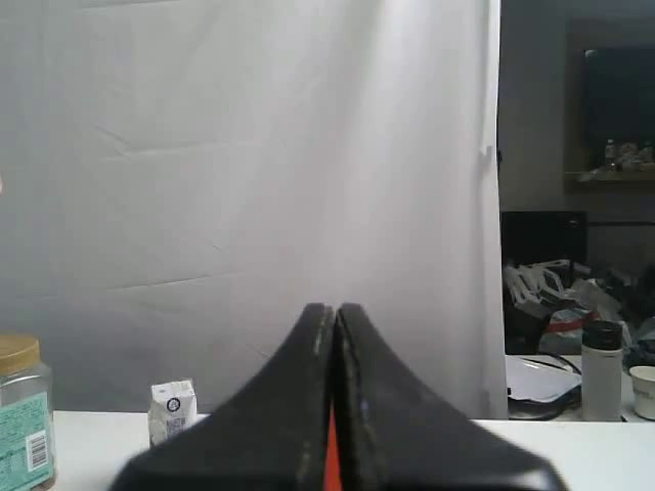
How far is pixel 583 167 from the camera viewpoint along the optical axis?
440.2 cm

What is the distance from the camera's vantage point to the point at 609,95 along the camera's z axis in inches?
163.58

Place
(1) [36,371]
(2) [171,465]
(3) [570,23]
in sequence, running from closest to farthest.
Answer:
(2) [171,465]
(1) [36,371]
(3) [570,23]

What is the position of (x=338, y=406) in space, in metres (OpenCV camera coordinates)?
(0.002, 0.036, 0.101)

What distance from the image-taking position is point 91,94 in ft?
3.179

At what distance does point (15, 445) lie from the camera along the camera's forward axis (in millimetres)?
523

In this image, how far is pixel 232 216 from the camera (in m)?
0.980

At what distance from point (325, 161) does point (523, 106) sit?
3700mm

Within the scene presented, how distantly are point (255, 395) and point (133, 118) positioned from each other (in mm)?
992

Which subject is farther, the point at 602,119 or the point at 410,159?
the point at 602,119

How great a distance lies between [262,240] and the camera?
3.221 feet

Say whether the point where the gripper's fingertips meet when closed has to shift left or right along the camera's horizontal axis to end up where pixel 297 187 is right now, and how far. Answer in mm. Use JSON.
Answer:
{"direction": "left", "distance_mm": 58}

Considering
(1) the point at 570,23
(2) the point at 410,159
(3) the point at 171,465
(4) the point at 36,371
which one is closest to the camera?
(3) the point at 171,465

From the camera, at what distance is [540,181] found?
174.54 inches

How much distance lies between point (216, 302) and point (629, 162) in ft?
14.834

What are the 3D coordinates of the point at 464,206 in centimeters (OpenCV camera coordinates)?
(26.4, -3.7, 96.8)

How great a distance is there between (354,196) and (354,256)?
0.378ft

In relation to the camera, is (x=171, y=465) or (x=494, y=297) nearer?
(x=171, y=465)

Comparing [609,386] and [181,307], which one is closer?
[181,307]

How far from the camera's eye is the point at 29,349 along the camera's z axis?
1.764ft

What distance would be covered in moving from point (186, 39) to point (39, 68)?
0.286 meters

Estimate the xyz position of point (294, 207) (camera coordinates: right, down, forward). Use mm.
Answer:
(-63, -36, 977)

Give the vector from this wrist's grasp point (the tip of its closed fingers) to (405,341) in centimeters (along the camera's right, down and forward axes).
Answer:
(15.2, 19.1, 86.0)

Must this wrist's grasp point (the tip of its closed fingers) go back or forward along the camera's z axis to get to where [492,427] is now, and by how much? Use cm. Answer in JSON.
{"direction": "forward", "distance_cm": 56.9}

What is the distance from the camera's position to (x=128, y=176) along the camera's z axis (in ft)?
3.209

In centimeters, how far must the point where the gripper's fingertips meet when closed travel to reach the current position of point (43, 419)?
55.3

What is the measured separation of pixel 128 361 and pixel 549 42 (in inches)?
165.33
